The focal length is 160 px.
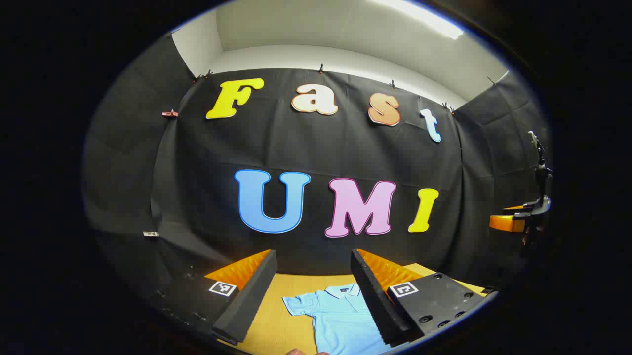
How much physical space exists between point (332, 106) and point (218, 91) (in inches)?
26.63

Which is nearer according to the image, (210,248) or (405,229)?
(210,248)

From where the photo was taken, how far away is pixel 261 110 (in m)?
0.68

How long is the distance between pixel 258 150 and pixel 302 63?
83.2 centimetres

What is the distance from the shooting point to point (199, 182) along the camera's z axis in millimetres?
605

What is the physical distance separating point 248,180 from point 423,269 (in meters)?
1.20

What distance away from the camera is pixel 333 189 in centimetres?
70.9

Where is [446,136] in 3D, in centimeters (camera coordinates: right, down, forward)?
(94.3, -37.3, 85.9)

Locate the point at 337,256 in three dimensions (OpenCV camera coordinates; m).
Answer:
(0.091, 0.435, 0.720)

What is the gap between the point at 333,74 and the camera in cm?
80.9

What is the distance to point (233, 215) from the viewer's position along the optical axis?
63.4 cm

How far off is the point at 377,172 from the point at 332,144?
27.7 cm

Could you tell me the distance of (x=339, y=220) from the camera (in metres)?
0.71

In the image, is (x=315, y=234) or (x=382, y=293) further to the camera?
(x=315, y=234)

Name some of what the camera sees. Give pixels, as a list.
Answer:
- wooden table [276,315]
- shirt [340,318]

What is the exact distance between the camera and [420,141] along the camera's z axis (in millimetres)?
823

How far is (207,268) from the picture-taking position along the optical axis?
56.0 centimetres

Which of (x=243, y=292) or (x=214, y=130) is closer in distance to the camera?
(x=243, y=292)
